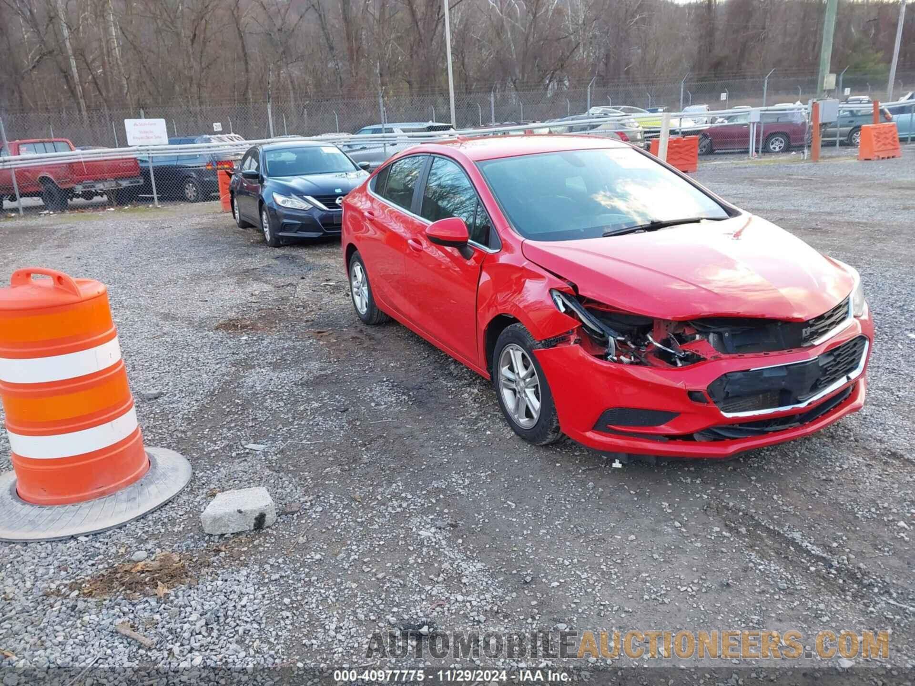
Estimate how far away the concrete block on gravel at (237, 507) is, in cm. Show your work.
Endpoints: (200, 518), (274, 504)
Real span ≈ 36.8 cm
Apparent span = √((274 − 200)² + (518 − 504)²) = 75 px
Focal length ≈ 710 px
Distance = focal length × real span / apparent span = 710 × 36.8 / 75 = 348.4 cm
